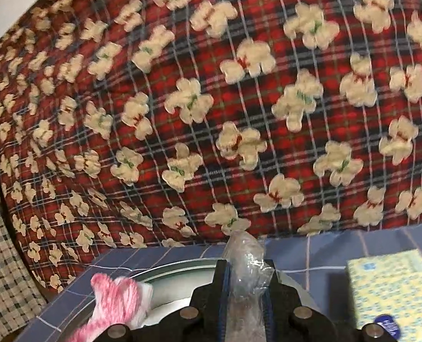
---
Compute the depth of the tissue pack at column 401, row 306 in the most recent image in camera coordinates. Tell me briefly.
Depth: 119 mm.
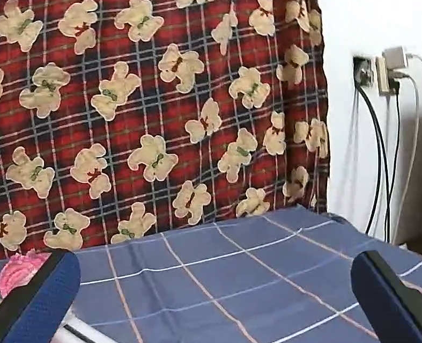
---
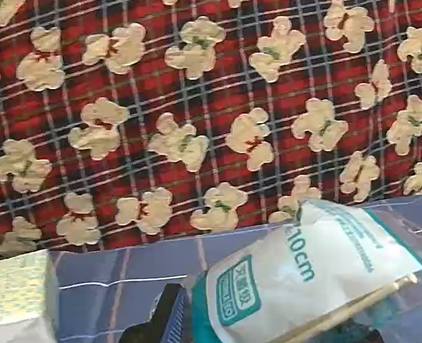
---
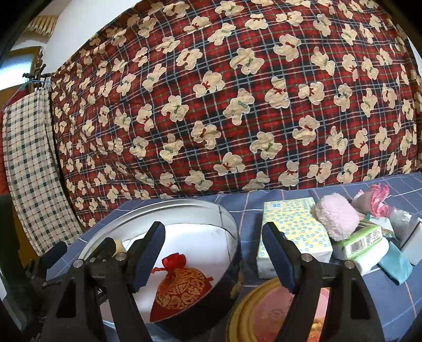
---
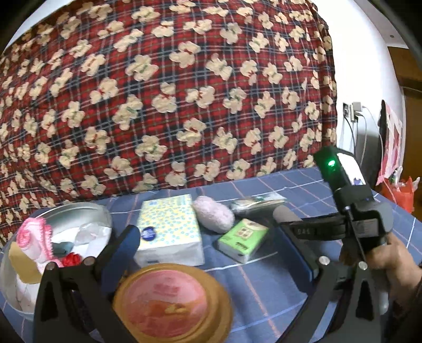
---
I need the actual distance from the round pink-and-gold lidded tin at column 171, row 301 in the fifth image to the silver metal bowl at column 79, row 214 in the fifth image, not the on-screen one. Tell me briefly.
The distance is about 285 mm.
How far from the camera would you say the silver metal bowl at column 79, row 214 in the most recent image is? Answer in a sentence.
The silver metal bowl at column 79, row 214 in the most recent image sits about 259 mm away.
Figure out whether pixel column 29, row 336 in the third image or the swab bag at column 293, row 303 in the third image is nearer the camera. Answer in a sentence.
That would be the swab bag at column 293, row 303 in the third image.
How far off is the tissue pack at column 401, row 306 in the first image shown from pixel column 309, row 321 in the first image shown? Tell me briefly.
Close to 145 mm.
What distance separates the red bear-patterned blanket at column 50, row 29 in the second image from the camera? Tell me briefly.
I'd say 387 mm.
